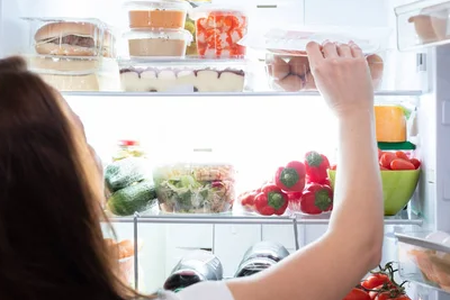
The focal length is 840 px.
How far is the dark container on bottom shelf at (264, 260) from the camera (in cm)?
231.2
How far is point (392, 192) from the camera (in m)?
2.13
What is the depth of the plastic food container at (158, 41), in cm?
225.2
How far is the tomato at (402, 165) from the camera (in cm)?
213.9
